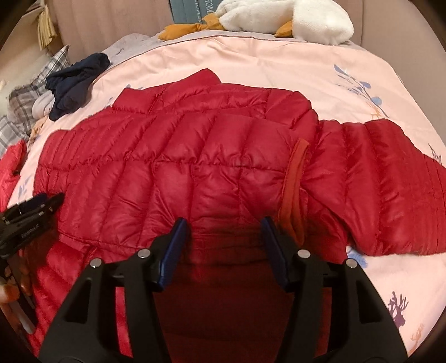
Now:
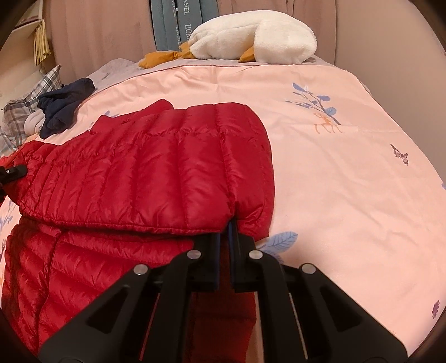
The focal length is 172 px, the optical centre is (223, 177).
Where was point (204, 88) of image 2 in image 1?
[243, 61]
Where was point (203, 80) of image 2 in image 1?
[240, 52]
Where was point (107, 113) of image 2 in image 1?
[129, 86]
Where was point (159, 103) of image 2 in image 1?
[203, 73]
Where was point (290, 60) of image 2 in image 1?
[328, 40]
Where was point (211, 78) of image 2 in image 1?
[250, 51]
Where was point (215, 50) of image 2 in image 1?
[247, 23]
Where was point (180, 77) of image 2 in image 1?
[214, 47]
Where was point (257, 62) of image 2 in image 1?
[295, 39]
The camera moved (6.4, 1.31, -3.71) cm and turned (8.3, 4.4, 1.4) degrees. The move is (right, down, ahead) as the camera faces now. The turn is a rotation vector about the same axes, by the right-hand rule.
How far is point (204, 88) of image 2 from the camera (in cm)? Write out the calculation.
Match in image 1: (243, 61)
Lens distortion: too large to triangulate
Estimated depth ≈ 40.8 cm
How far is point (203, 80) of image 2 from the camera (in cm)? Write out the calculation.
Match in image 1: (240, 52)
Lens distortion: too large to triangulate
Estimated depth ≈ 41.8 cm
